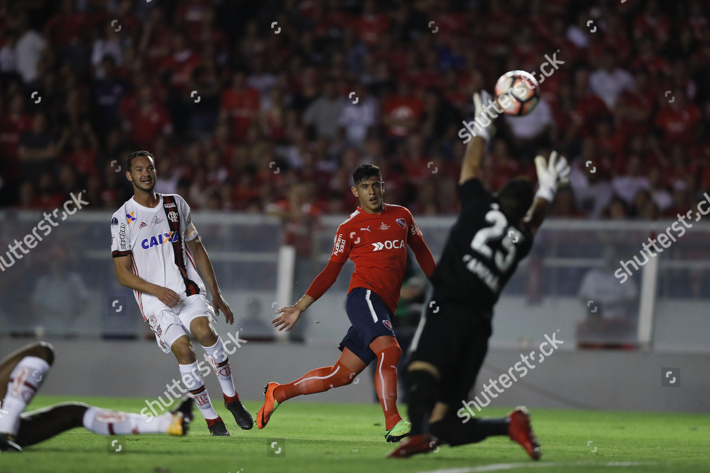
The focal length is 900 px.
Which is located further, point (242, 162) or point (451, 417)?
point (242, 162)

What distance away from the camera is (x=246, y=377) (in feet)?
42.5

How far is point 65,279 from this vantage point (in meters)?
13.2

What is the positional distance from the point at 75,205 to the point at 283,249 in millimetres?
3532

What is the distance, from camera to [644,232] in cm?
1275

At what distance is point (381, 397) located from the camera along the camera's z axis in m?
7.39

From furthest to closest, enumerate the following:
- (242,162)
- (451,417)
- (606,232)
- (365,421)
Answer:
(242,162), (606,232), (365,421), (451,417)

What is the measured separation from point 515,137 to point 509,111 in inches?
359

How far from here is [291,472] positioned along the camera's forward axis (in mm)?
5035

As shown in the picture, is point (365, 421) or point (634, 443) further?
point (365, 421)

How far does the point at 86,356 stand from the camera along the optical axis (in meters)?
13.1

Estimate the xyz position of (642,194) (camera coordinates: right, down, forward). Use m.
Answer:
(4.41, -0.65, 13.77)

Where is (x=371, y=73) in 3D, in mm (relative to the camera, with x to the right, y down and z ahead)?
(302, -3015, 16578)

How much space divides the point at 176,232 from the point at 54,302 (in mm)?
6183

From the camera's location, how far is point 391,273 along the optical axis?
304 inches

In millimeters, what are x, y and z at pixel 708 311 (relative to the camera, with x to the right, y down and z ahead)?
(4985, 1058, 12648)

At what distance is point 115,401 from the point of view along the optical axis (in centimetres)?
1207

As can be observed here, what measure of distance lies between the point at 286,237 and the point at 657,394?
5708 millimetres

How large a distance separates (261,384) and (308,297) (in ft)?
18.4

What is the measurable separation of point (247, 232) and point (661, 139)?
7409 millimetres

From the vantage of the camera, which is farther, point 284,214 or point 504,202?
point 284,214

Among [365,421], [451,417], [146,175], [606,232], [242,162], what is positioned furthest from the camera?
[242,162]

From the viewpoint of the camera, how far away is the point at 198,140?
1616 cm
